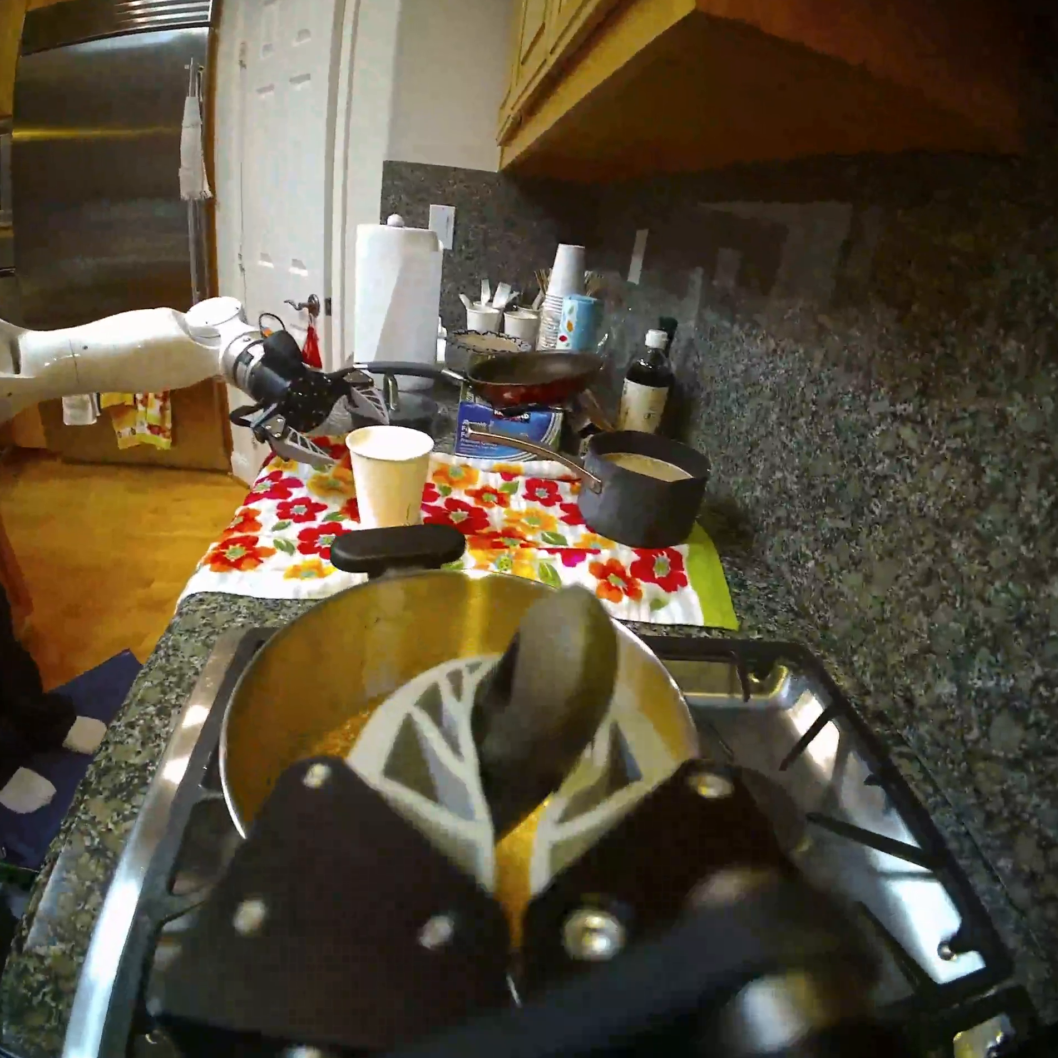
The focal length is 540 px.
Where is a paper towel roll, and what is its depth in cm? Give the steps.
Location: (398, 261)
Edge pixels: (356, 287), (439, 290)
Apparent size = √((439 - 356)² + (290 - 287)²) = 83 px
True size ≈ 14.9 cm
Depth = focal length × true size / apparent size = 540 × 14.9 / 83 = 96.9 cm
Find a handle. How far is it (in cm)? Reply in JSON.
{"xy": [482, 433], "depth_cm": 61.7}
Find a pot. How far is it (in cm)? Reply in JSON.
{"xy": [635, 510], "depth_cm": 60.2}
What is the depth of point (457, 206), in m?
1.414
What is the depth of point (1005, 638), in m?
0.326
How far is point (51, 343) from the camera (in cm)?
54.5
